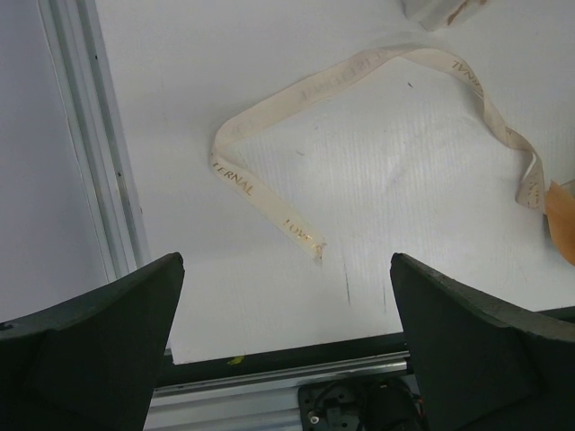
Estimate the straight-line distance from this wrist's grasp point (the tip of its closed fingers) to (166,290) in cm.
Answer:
4.9

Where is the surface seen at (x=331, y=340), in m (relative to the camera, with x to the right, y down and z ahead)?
(0.041, 0.136, 0.414)

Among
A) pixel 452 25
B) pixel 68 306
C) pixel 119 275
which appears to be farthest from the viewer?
pixel 119 275

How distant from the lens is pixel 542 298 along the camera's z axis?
1.392 feet

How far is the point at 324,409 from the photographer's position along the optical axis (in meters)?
0.420

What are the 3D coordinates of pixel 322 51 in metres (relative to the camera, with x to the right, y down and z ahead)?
(0.026, -0.163, 0.351)

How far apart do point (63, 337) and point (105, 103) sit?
35.0 centimetres

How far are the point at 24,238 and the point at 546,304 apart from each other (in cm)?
60.0

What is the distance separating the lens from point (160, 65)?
345 millimetres

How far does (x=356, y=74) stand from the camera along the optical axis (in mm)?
356

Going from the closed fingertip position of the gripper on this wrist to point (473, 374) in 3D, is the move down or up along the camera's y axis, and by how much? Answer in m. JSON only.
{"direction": "down", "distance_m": 0.019}

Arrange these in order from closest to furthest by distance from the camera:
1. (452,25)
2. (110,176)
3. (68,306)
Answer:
(68,306) → (452,25) → (110,176)

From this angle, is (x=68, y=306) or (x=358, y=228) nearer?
(x=68, y=306)

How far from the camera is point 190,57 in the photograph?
1.131 ft

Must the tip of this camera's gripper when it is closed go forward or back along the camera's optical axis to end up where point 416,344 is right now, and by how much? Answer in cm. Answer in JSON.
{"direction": "back", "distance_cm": 2.6}

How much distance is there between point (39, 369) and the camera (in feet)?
0.219

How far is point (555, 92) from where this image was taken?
1.226 ft

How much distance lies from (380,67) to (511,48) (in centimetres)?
13.2

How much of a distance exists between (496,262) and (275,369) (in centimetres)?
28.1

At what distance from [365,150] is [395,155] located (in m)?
0.033

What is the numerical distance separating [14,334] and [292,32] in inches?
13.63

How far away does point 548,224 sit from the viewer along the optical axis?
406 millimetres

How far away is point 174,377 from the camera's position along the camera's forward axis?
42.5cm

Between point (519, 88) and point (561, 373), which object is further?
point (519, 88)

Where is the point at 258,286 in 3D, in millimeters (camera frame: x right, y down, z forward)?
(-39, 71, 395)

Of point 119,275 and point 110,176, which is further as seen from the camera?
point 119,275

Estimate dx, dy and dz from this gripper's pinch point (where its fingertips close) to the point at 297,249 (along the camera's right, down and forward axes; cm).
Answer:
(0.5, 1.3, 24.0)
